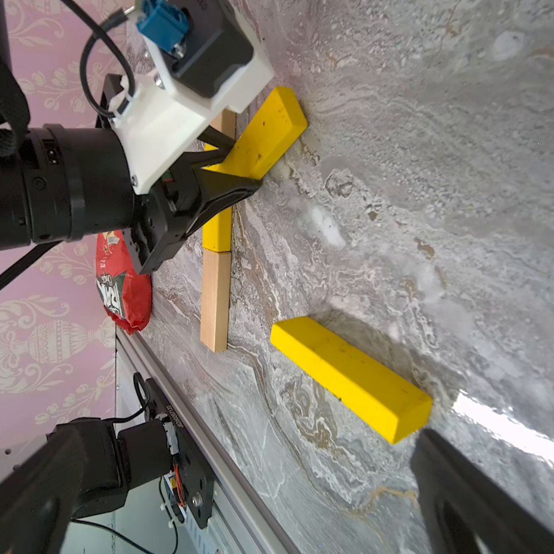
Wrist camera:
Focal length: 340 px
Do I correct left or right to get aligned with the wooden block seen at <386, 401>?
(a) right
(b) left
a
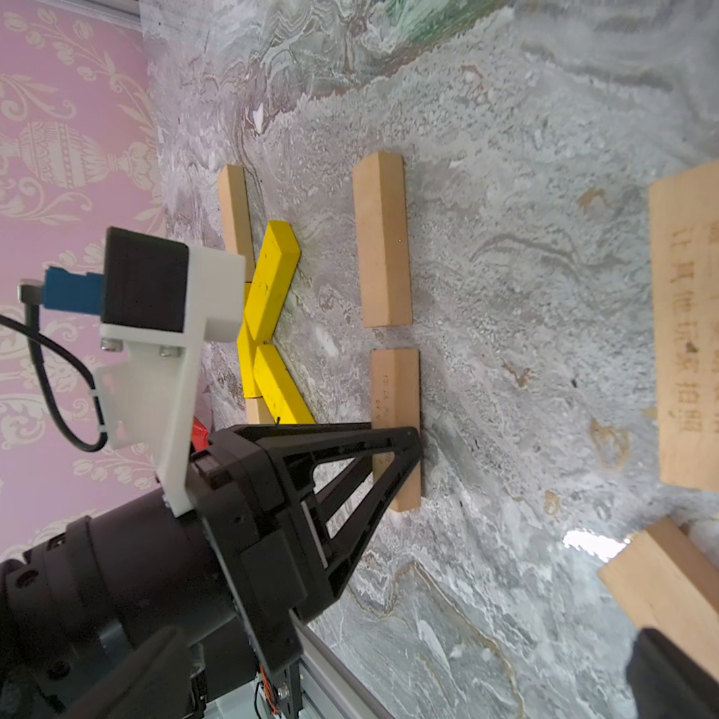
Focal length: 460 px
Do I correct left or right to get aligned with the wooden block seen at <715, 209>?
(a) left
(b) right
b
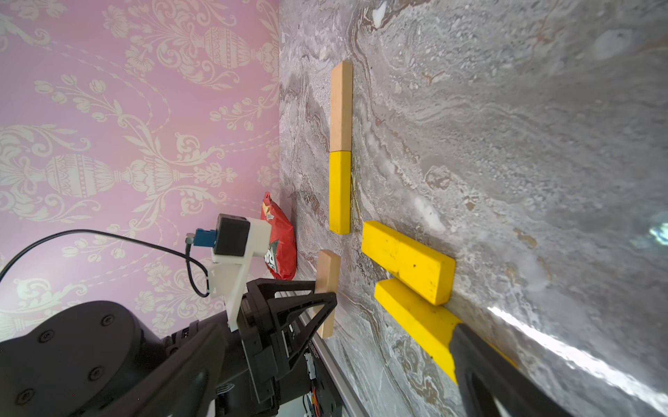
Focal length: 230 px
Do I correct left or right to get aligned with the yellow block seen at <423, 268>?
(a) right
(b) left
a
